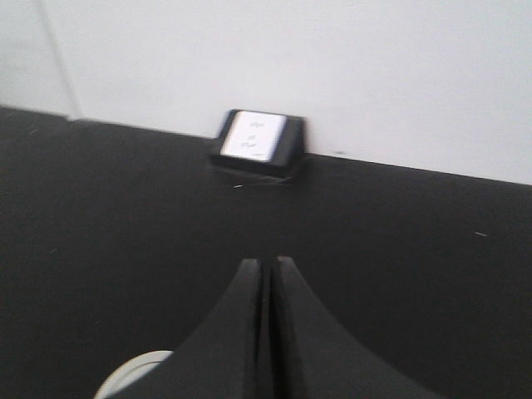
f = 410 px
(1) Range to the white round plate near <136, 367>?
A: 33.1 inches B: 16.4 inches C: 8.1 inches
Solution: B
